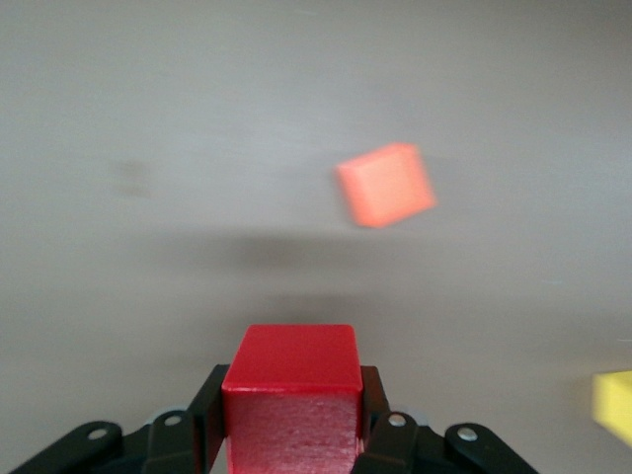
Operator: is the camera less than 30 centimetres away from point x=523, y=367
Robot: No
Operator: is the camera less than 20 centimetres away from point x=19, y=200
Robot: No
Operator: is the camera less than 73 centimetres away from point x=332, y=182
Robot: Yes
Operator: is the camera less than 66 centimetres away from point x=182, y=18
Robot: Yes
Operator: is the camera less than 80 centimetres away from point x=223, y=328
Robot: Yes
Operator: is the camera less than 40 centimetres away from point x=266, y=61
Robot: Yes
